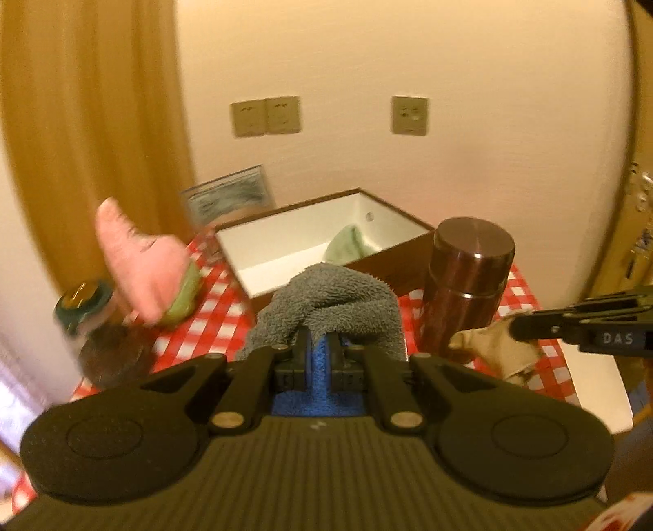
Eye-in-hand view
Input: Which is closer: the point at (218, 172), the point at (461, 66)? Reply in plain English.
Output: Should be the point at (461, 66).
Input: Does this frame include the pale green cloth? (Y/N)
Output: Y
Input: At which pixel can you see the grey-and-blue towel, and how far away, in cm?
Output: (327, 298), 14.0 cm
